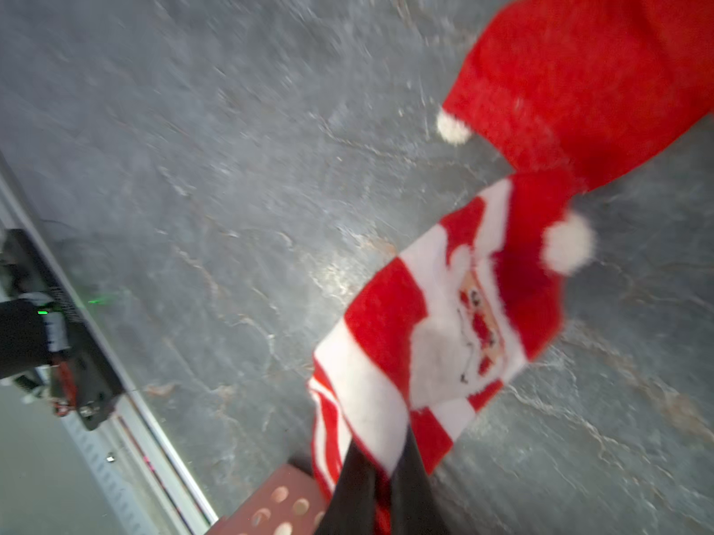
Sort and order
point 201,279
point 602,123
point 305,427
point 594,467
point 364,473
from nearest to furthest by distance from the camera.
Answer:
point 364,473 < point 602,123 < point 594,467 < point 305,427 < point 201,279

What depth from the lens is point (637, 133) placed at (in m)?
0.102

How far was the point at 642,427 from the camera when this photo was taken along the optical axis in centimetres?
12.2

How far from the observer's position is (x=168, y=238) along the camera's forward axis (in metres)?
0.234

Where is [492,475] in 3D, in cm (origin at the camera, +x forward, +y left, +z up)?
(15.3, -7.0, -10.0)

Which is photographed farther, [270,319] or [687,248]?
[270,319]

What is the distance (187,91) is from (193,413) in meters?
0.222

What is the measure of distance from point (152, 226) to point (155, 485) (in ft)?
0.725

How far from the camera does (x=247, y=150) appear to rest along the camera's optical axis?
0.623 ft

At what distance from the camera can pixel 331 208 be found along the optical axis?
0.170 metres

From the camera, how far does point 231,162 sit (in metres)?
0.197

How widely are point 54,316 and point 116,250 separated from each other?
0.102m

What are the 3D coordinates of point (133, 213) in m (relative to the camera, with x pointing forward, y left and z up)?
(0.249, 0.176, 0.040)

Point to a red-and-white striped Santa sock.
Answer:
(448,325)

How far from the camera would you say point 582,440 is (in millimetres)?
132

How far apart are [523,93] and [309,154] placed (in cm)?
11.0

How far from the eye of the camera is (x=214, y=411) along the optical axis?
0.239m
